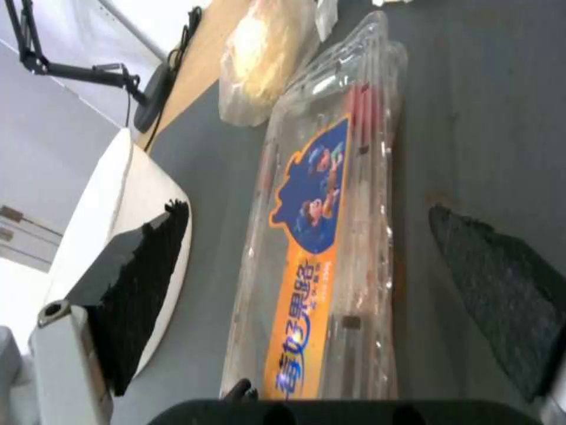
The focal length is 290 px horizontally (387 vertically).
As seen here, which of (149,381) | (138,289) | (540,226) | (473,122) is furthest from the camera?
(149,381)

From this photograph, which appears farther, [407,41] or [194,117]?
[194,117]

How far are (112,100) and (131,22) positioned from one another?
12.05 inches

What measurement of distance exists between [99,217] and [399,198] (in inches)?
15.85

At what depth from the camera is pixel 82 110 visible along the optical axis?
1029mm

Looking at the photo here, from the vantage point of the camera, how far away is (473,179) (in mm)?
144

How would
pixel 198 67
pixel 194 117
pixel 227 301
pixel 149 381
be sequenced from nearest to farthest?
pixel 227 301, pixel 149 381, pixel 194 117, pixel 198 67

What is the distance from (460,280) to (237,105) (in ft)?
0.804

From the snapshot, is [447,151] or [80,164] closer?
[447,151]

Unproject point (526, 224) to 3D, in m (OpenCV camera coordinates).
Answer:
(0.104, 0.004, 0.123)

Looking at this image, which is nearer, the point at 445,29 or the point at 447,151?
the point at 447,151

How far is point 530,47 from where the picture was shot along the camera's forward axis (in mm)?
145

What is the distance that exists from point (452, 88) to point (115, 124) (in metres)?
1.225

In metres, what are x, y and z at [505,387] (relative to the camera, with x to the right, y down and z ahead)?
(0.086, 0.051, 0.111)

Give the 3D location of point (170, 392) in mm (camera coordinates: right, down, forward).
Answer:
(-108, 128, 270)

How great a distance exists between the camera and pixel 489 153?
142 millimetres

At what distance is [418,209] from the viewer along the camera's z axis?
158mm

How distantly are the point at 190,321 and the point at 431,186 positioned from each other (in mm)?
234

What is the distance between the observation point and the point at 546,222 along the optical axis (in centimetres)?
11.9

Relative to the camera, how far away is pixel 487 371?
11.7 cm

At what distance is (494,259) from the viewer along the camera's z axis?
84mm

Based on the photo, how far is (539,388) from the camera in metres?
0.070

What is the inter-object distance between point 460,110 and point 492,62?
0.025 meters
